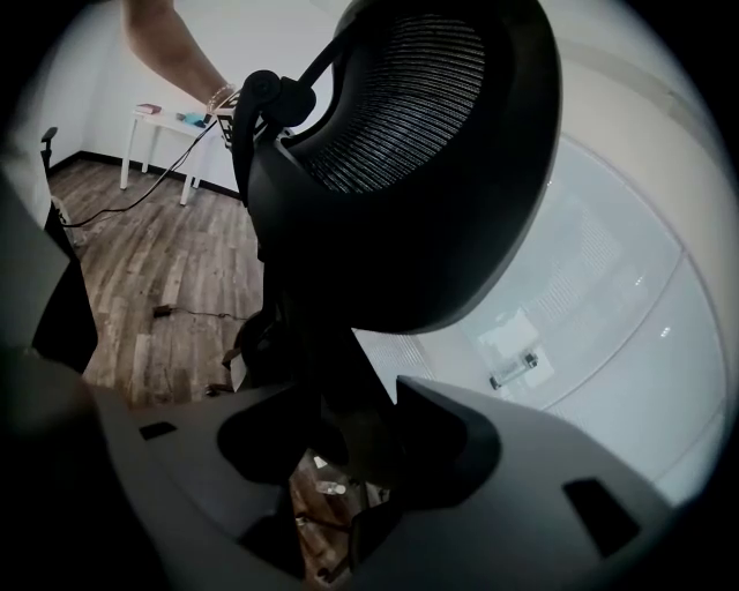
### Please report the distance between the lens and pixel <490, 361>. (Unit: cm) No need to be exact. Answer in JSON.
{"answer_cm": 78}

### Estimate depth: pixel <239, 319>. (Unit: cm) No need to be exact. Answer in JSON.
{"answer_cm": 105}

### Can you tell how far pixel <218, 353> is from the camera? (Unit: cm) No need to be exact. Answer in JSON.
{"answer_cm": 81}

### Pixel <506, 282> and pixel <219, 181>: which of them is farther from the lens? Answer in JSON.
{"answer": "pixel <219, 181>"}

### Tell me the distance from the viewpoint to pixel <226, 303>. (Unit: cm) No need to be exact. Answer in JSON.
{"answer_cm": 105}

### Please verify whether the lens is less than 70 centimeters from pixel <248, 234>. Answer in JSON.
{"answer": false}

